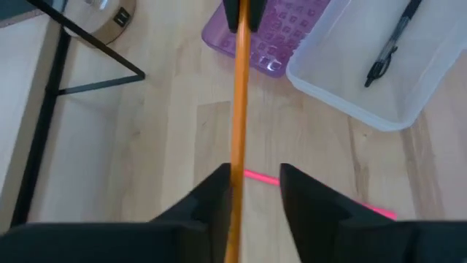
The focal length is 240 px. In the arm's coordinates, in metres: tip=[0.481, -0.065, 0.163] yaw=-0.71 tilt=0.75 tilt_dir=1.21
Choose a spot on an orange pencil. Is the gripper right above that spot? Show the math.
Orange pencil: pixel (242, 59)
Spot straight below the gripper: (290, 199)
Error right in the image ≈ -0.002 m
Error up in the image ≈ 0.053 m
Image right, in the arm's axes = (cos(yaw), sin(yaw)) = (cos(-0.71), sin(-0.71)) = (0.758, -0.652)
Image up, in the arm's axes = (-sin(yaw), cos(yaw)) = (0.652, 0.758)
Move = error right × image right + error up × image up = -0.002 × (0.758, -0.652) + 0.053 × (0.652, 0.758) = (0.033, 0.041) m
Target = tip + move = (0.481, -0.065) + (0.033, 0.041) = (0.514, -0.024) m
Length of the move = √(0.033² + 0.041²) = 0.053 m
Lined up (within 0.02 m)? 0.053 ≥ 0.02, so no
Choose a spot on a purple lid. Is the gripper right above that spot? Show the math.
Purple lid: pixel (290, 17)
Spot straight below the gripper: (290, 199)
Error right in the image ≈ 0.020 m
Error up in the image ≈ 0.230 m
Image right, in the arm's axes = (cos(yaw), sin(yaw)) = (cos(-0.71), sin(-0.71)) = (0.758, -0.652)
Image up, in the arm's axes = (-sin(yaw), cos(yaw)) = (0.652, 0.758)
Move = error right × image right + error up × image up = 0.020 × (0.758, -0.652) + 0.230 × (0.652, 0.758) = (0.165, 0.161) m
Target = tip + move = (0.481, -0.065) + (0.165, 0.161) = (0.646, 0.096) m
Length of the move = √(0.165² + 0.161²) = 0.231 m
Lined up (within 0.02 m)? 0.231 ≥ 0.02, so no
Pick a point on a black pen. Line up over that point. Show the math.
Black pen: pixel (380, 66)
Spot straight below the gripper: (290, 199)
Error right in the image ≈ 0.106 m
Error up in the image ≈ 0.132 m
Image right, in the arm's axes = (cos(yaw), sin(yaw)) = (cos(-0.71), sin(-0.71)) = (0.758, -0.652)
Image up, in the arm's axes = (-sin(yaw), cos(yaw)) = (0.652, 0.758)
Move = error right × image right + error up × image up = 0.106 × (0.758, -0.652) + 0.132 × (0.652, 0.758) = (0.166, 0.031) m
Target = tip + move = (0.481, -0.065) + (0.166, 0.031) = (0.647, -0.034) m
Length of the move = √(0.166² + 0.031²) = 0.169 m
Lined up already (within 0.02 m)? 0.169 ≥ 0.02, so no
